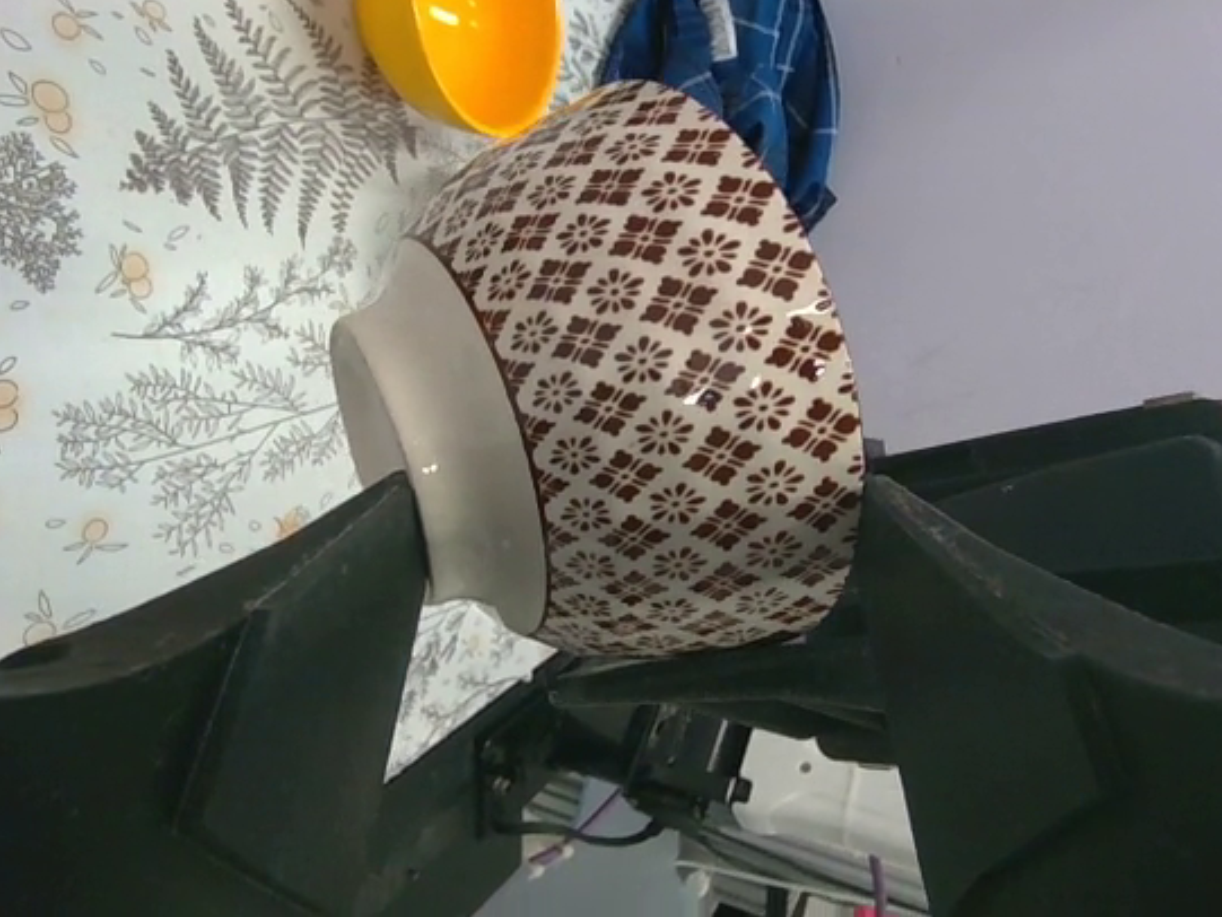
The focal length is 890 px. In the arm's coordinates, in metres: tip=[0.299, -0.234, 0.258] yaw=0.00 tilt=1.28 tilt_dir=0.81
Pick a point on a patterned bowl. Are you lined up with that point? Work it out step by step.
Patterned bowl: at (597, 364)
Going straight down, the gripper lands: left of the picture
Gap right in the picture ≈ -0.024 m (measured in the arm's xy plane; from this camera angle, the point appears right of the landing spot)
Gap up in the picture ≈ 0.024 m
Picture right, in the arm's axes = (cos(yaw), sin(yaw)) = (cos(0.00), sin(0.00)) = (1.000, 0.000)
Picture up, in the arm's axes = (-sin(yaw), cos(yaw)) = (0.000, 1.000)
Move = gap right · picture right + gap up · picture up = -0.024 · (1.000, 0.000) + 0.024 · (0.000, 1.000) = (-0.024, 0.024) m
Goal = tip + move = (0.299, -0.234) + (-0.024, 0.024) = (0.275, -0.210) m
Length of the move = √((-0.024)² + 0.024²) = 0.034 m
Lined up (within 0.02 m)? 0.034 ≥ 0.02, so no
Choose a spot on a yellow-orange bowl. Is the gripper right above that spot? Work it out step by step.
Yellow-orange bowl: at (461, 25)
Going straight down, the gripper lands: left of the picture
Gap right in the picture ≈ 0.234 m
Gap up in the picture ≈ 0.159 m
Picture right, in the arm's axes = (cos(yaw), sin(yaw)) = (cos(0.00), sin(0.00)) = (1.000, 0.000)
Picture up, in the arm's axes = (-sin(yaw), cos(yaw)) = (0.000, 1.000)
Move = gap right · picture right + gap up · picture up = 0.234 · (1.000, 0.000) + 0.159 · (0.000, 1.000) = (0.234, 0.159) m
Goal = tip + move = (0.299, -0.234) + (0.234, 0.159) = (0.533, -0.075) m
Length of the move = √(0.234² + 0.159²) = 0.283 m
Lined up (within 0.02 m)? 0.283 ≥ 0.02, so no
